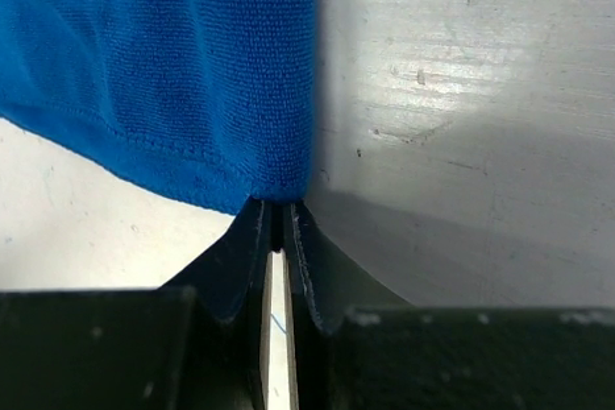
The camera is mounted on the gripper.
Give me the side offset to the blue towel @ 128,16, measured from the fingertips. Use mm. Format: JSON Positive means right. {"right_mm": -47}
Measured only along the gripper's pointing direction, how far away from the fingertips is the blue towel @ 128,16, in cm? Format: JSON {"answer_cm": 5.1}
